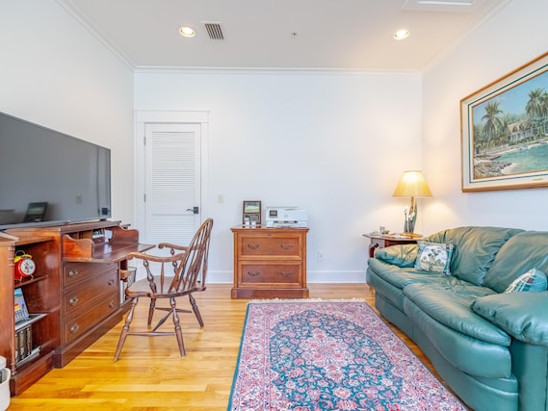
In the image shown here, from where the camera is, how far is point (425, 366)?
1.70 metres

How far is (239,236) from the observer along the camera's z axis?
2994 mm

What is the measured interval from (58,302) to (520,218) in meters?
3.32

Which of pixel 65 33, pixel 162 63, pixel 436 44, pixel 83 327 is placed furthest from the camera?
pixel 162 63

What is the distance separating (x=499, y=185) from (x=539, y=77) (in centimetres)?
82

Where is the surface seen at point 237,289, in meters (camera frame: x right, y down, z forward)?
(-0.39, 0.91, 2.98)

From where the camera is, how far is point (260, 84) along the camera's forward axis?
3.51 m

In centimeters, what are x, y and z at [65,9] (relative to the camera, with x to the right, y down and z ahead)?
(-175, -165, 237)

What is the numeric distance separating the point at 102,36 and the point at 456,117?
3742 mm

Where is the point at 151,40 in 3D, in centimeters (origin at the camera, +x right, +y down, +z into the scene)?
(-127, -172, 291)

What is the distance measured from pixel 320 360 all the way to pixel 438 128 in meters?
2.86

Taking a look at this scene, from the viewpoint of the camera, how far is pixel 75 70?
2.54 metres

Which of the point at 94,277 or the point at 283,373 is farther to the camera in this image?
the point at 94,277

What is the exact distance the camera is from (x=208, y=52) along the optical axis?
10.2 feet

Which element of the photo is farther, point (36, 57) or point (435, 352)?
point (36, 57)

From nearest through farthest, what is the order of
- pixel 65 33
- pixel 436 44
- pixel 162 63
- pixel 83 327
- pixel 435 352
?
pixel 435 352 → pixel 83 327 → pixel 65 33 → pixel 436 44 → pixel 162 63

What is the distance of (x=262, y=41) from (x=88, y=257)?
255 cm

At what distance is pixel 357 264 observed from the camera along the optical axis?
353 centimetres

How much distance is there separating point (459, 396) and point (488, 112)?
2.25 metres

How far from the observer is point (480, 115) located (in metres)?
2.45

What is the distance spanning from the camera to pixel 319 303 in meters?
2.74

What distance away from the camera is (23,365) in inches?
63.7

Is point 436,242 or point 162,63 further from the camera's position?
point 162,63
